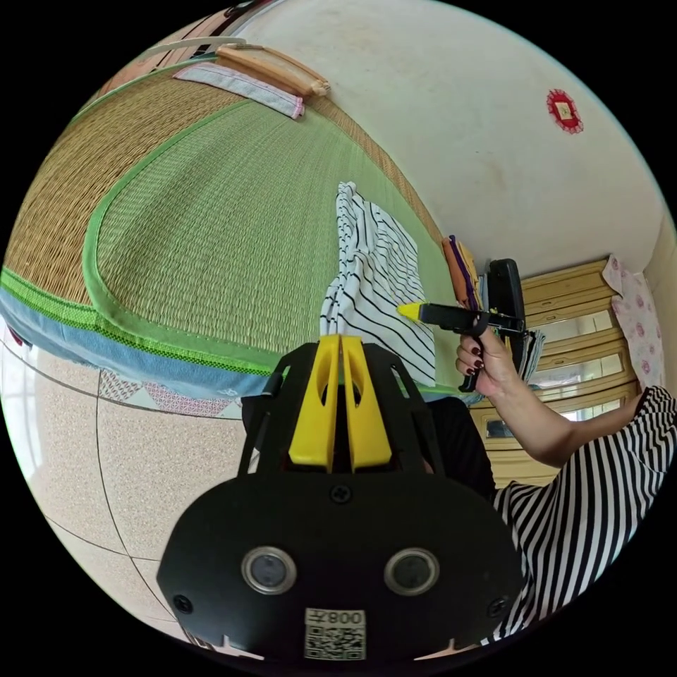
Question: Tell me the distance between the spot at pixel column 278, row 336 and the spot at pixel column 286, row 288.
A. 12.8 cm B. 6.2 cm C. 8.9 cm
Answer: C. 8.9 cm

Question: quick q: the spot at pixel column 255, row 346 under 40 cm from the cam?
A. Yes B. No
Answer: A. Yes

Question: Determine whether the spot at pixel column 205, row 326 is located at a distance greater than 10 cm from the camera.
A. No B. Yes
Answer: B. Yes

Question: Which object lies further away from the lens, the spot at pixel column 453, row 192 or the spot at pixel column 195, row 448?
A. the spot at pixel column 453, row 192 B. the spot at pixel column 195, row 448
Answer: A. the spot at pixel column 453, row 192

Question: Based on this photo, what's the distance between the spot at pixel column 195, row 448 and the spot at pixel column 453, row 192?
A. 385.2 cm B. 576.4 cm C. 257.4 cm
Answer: C. 257.4 cm

